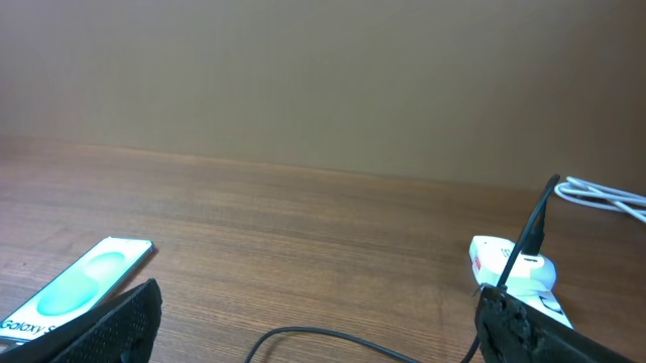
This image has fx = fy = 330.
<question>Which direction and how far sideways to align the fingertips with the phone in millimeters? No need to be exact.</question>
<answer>243 left</answer>
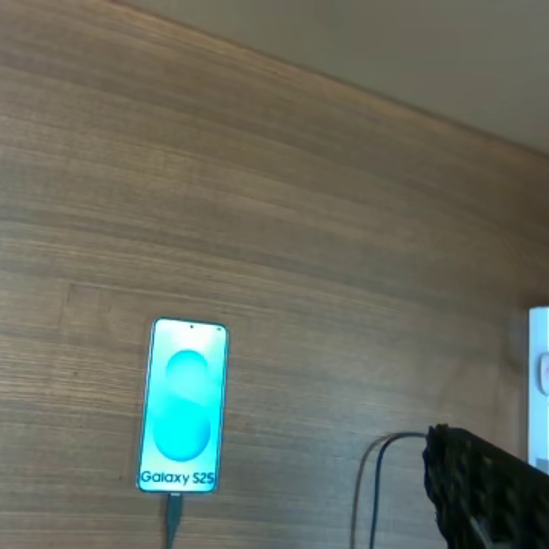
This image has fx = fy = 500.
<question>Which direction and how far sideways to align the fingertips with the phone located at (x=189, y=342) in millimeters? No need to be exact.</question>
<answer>14 left</answer>
